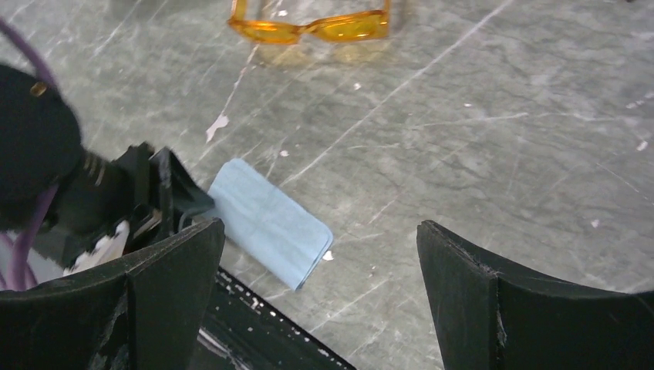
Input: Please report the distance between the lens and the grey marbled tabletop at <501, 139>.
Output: 27.6 centimetres from the camera.
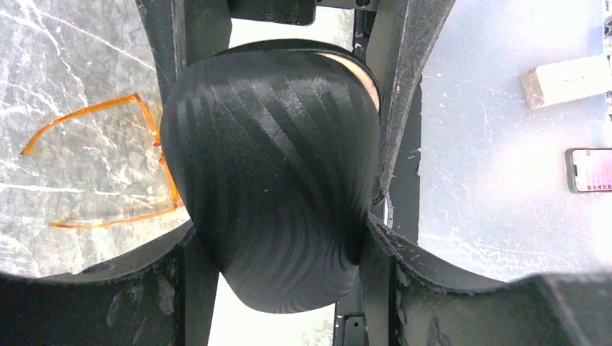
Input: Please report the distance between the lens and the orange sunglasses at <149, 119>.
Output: 39.6 centimetres from the camera.
